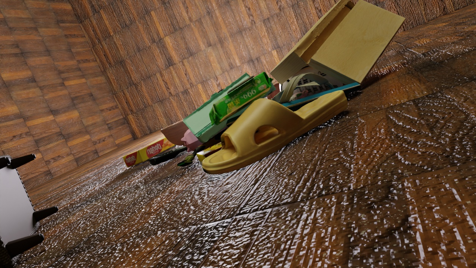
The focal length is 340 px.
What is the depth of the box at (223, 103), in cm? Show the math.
Edge pixels: (191, 132), (267, 74)
True size parallel to the image plane: about 20.3 cm
Apparent size = sqrt((267 - 191)^2 + (132 - 74)^2) = 96 px
Depth = focal length * true size / apparent size = 340 * 20.3 / 96 = 71.9 cm
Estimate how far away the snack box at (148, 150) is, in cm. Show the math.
Edge pixels: (124, 163), (170, 142)
True size parallel to the image plane: about 16.9 cm
Apparent size = sqrt((170 - 124)^2 + (163 - 142)^2) = 51 px
Depth = focal length * true size / apparent size = 340 * 16.9 / 51 = 112.7 cm
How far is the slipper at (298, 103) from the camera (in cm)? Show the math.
Edge pixels: (227, 126), (358, 84)
True size parallel to the image plane: about 26.9 cm
Apparent size = sqrt((358 - 227)^2 + (126 - 84)^2) = 138 px
Depth = focal length * true size / apparent size = 340 * 26.9 / 138 = 66.3 cm
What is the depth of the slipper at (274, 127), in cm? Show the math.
Edge pixels: (206, 172), (342, 91)
True size parallel to the image plane: about 24.9 cm
Apparent size = sqrt((342 - 206)^2 + (172 - 91)^2) = 158 px
Depth = focal length * true size / apparent size = 340 * 24.9 / 158 = 53.6 cm
